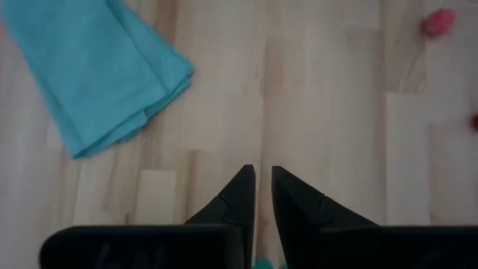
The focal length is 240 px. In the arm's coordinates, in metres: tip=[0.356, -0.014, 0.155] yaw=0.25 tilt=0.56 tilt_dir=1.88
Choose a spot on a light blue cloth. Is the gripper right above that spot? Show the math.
Light blue cloth: pixel (112, 74)
Where the gripper would land: (255, 183)
Gap right in the image ≈ -0.165 m
Gap up in the image ≈ 0.124 m
Image right, in the arm's axes = (cos(yaw), sin(yaw)) = (cos(0.25), sin(0.25)) = (0.969, 0.247)
Image up, in the arm's axes = (-sin(yaw), cos(yaw)) = (-0.247, 0.969)
Move = gap right · image right + gap up · image up = -0.165 · (0.969, 0.247) + 0.124 · (-0.247, 0.969) = (-0.191, 0.079) m
Target = tip + move = (0.356, -0.014) + (-0.191, 0.079) = (0.165, 0.065) m
Distance to move = √((-0.191)² + 0.079²) = 0.207 m
Lined up (within 0.02 m)? 0.207 ≥ 0.02, so no
